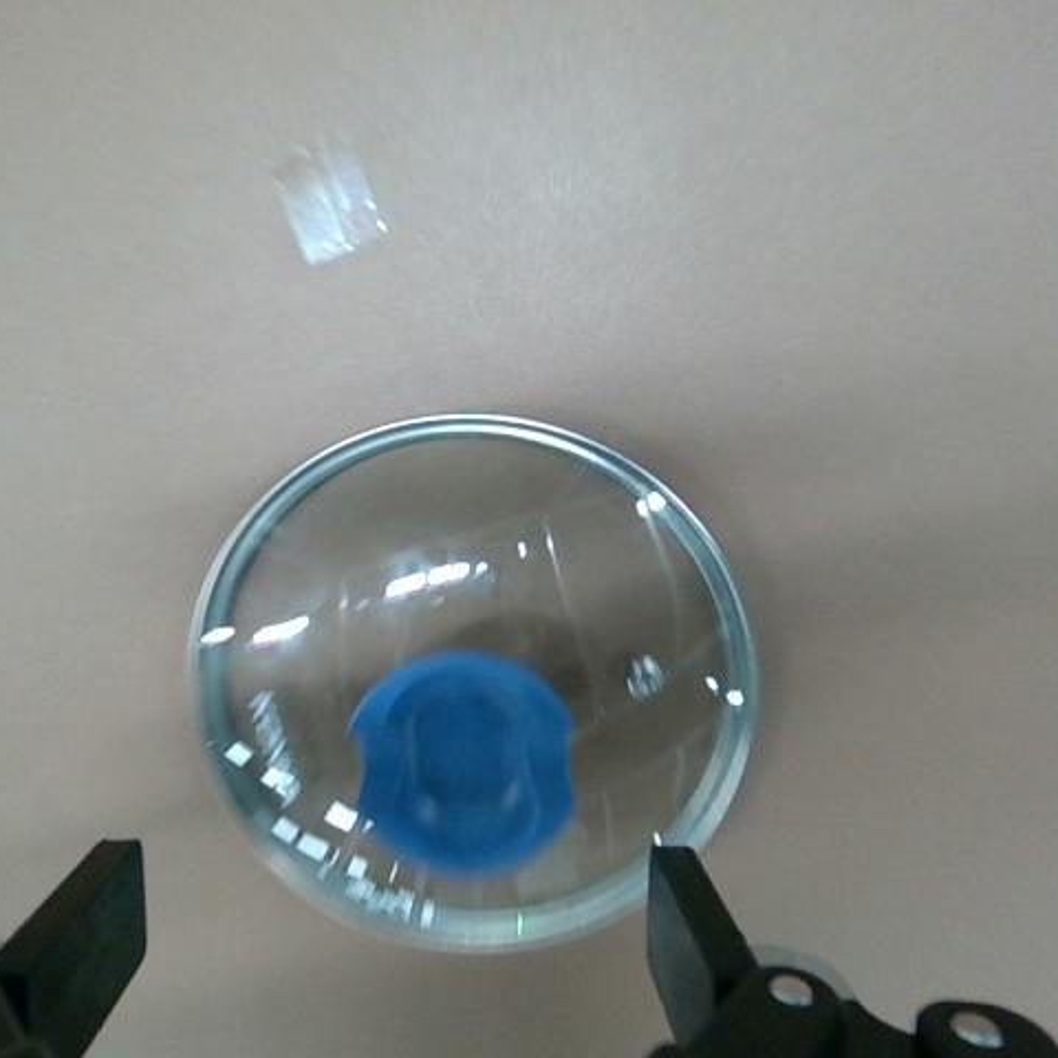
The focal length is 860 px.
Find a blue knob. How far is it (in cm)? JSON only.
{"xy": [459, 761], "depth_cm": 21.7}
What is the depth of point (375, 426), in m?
0.247
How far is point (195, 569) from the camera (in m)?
0.260
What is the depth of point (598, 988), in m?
0.283
